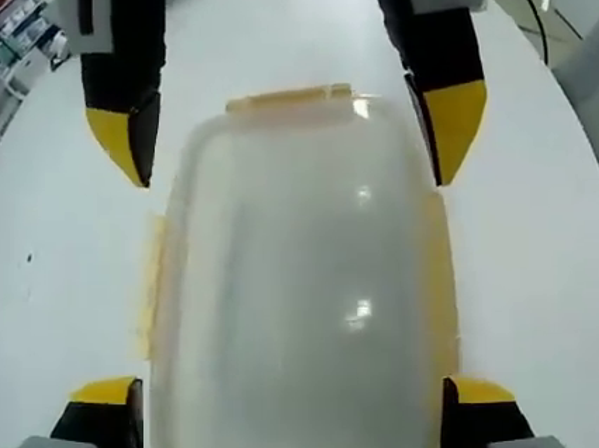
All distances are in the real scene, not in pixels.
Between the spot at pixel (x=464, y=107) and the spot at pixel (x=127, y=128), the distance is 110 mm.
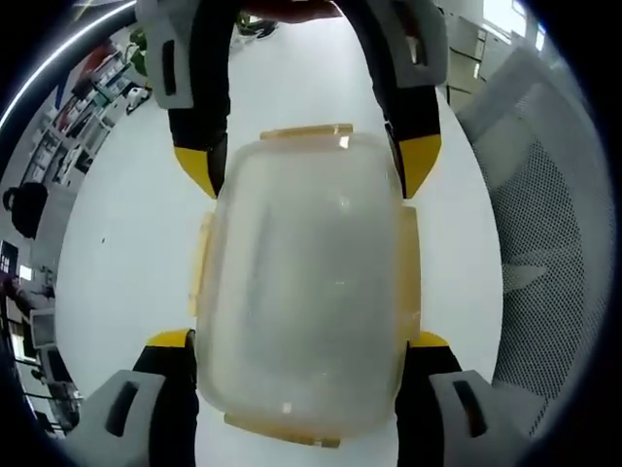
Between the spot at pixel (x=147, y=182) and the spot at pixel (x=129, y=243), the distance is 107 mm.
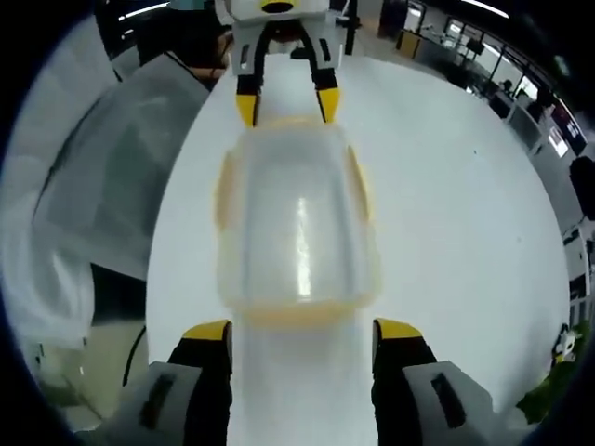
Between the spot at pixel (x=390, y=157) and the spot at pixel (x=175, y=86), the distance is 442 mm.
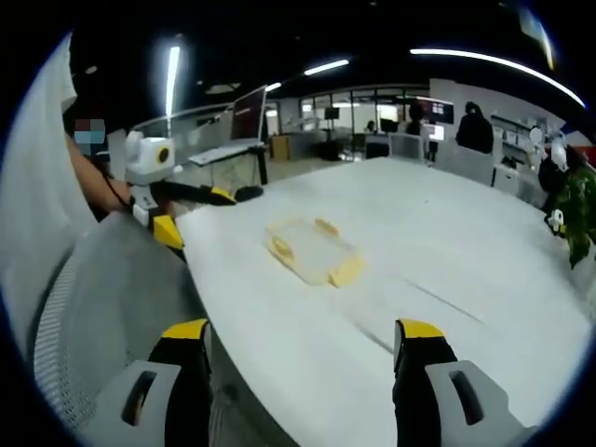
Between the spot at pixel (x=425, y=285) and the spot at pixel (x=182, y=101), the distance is 5981 mm.
